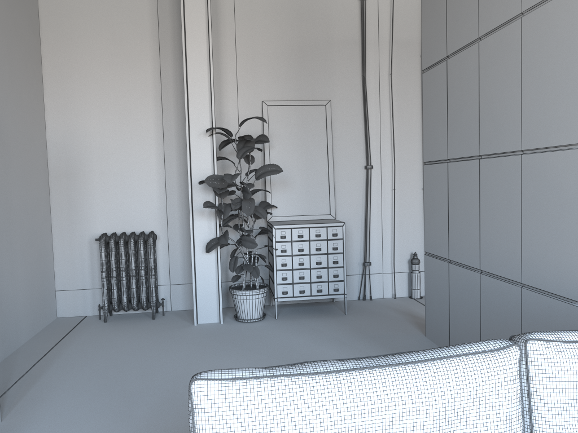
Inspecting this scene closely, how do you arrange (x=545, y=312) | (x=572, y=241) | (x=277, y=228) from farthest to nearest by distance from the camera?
(x=277, y=228) > (x=545, y=312) > (x=572, y=241)

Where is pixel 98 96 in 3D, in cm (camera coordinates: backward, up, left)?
(-567, 137, 216)

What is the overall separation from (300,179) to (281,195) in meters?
0.30

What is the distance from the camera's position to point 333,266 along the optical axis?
5.45 m

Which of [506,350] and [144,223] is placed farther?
[144,223]

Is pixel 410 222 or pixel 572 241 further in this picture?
pixel 410 222

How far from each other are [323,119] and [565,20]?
352 centimetres

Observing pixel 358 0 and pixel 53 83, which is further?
pixel 358 0

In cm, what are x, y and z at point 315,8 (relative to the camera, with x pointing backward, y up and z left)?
(-593, 246, -31)

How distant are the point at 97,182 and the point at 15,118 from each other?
116 centimetres

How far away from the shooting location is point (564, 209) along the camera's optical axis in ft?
8.81

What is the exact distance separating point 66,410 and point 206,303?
213 cm

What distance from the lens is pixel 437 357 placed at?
1522mm

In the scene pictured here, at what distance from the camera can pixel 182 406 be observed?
10.9ft

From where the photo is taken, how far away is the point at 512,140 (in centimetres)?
314

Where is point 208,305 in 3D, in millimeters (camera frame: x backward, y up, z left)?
(-5333, -947, 857)

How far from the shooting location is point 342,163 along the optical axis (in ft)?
19.9

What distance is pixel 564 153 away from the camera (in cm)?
267

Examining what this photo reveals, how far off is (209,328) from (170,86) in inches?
110

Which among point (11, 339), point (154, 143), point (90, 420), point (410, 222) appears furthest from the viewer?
point (410, 222)

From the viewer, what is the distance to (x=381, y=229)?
6191 millimetres

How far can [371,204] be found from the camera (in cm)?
615

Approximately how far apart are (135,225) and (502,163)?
410cm
